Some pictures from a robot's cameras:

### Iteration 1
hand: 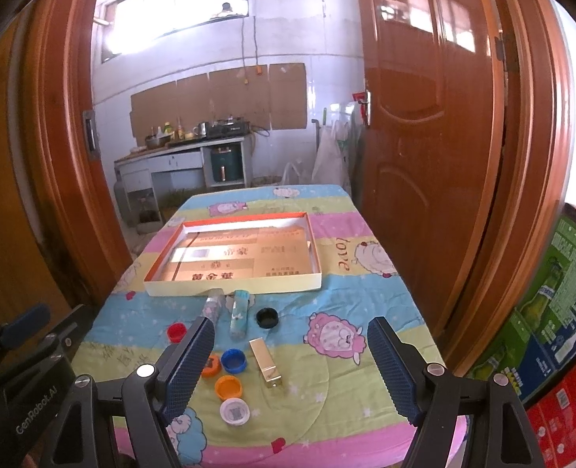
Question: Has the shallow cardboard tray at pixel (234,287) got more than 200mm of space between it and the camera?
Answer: Yes

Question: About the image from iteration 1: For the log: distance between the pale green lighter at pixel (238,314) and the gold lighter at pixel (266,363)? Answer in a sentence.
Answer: In the real scene, the pale green lighter at pixel (238,314) and the gold lighter at pixel (266,363) are separated by 94mm, point to point.


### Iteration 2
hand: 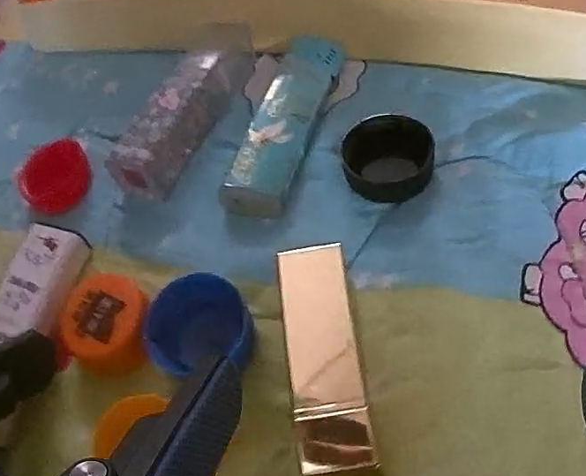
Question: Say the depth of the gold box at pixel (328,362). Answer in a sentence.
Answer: The photo places the gold box at pixel (328,362) at a depth of 128mm.

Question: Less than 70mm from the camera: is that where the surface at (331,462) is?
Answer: No

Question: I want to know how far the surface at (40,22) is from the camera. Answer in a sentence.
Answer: The range from the camera to the surface at (40,22) is 253mm.

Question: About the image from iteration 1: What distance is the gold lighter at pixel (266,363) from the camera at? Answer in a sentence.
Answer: The camera is separated from the gold lighter at pixel (266,363) by 245mm.

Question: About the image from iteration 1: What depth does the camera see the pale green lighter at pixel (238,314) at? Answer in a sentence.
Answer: From the lens, the pale green lighter at pixel (238,314) is about 321mm away.

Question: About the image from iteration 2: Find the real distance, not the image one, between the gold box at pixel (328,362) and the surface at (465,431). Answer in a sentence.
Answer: Taking depth into account, the gold box at pixel (328,362) and the surface at (465,431) are 39mm apart.

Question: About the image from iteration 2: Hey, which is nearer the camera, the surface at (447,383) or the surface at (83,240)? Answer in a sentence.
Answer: Depth-wise, of the surface at (447,383) and the surface at (83,240), the nearer is the surface at (447,383).

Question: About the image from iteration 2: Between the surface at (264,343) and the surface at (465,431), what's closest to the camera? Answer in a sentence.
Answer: In the depth comparison of the surface at (264,343) and the surface at (465,431), the closer one is the surface at (465,431).

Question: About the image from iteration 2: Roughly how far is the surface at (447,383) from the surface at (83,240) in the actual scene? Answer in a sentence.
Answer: Measured in 3D, the distance from the surface at (447,383) to the surface at (83,240) is 129mm.

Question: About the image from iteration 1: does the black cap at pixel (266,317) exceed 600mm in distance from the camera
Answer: No

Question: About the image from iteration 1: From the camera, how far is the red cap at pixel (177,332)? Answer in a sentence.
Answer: The distance from the camera to the red cap at pixel (177,332) is 298mm.

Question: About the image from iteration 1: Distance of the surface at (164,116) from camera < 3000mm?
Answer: Yes

